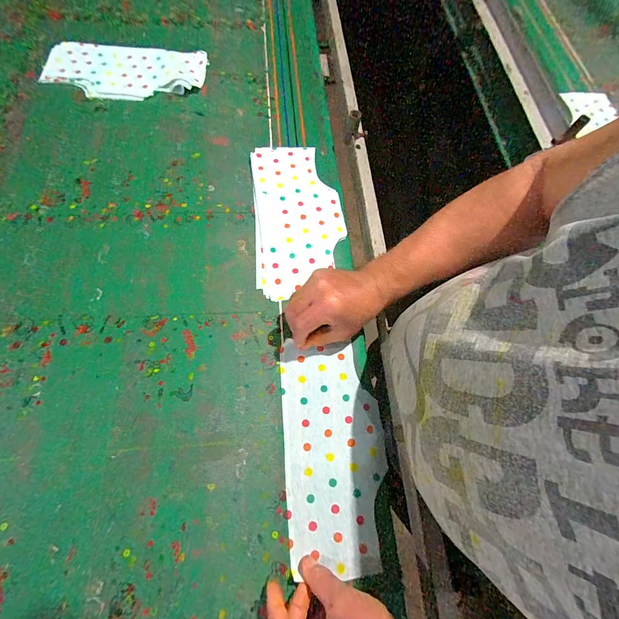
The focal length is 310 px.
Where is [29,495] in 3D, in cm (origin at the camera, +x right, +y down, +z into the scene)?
(-31.8, 21.1, 35.2)

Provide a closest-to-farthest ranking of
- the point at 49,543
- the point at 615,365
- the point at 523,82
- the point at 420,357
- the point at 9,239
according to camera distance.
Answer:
the point at 615,365 < the point at 420,357 < the point at 49,543 < the point at 9,239 < the point at 523,82

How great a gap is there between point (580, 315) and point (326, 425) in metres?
0.29

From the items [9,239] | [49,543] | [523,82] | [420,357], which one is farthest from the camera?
[523,82]

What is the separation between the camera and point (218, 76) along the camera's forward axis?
0.65 m

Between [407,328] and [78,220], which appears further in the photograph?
[78,220]

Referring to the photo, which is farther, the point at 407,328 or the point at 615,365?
the point at 407,328

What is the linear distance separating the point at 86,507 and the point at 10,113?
0.69 meters

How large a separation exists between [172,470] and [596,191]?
19.42 inches

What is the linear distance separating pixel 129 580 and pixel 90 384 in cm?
22.5

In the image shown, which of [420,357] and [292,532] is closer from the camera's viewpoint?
[420,357]

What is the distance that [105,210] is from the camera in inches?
19.80

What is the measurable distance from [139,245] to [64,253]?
0.347ft

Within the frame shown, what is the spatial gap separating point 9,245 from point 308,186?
46.9 centimetres

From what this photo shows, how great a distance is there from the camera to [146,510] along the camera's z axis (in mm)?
357

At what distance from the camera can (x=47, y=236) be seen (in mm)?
475

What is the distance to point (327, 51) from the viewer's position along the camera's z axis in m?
0.71

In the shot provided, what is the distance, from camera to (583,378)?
0.18m

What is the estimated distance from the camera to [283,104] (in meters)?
0.63

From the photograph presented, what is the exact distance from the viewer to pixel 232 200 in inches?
20.71

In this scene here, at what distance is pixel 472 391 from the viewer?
247 mm

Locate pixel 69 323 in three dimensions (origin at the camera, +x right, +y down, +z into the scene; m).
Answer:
(-0.330, 0.020, 0.426)

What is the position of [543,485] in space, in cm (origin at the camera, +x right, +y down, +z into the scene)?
(14.6, 11.0, 19.4)
